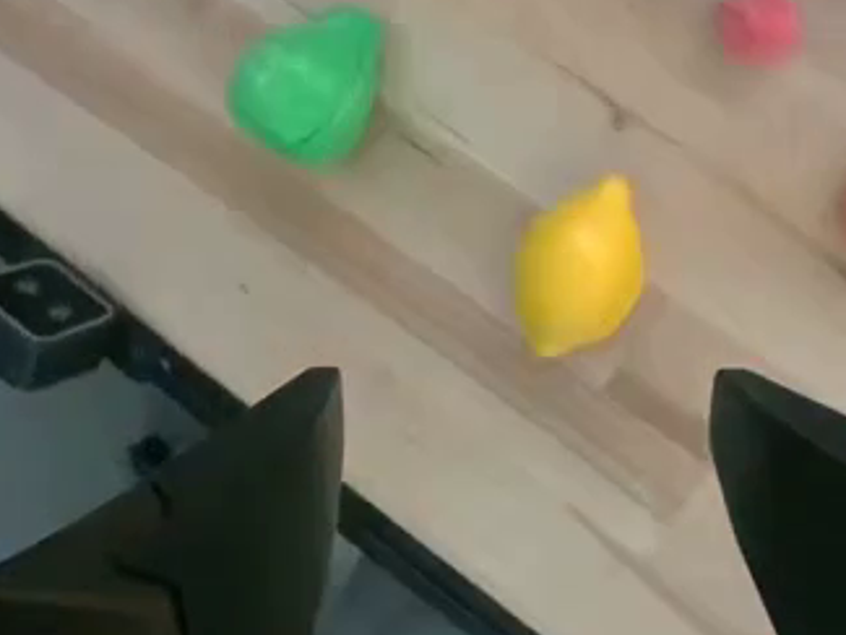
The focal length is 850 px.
the lemon at column 581, row 264 along-axis distance ahead of gripper: 161 mm
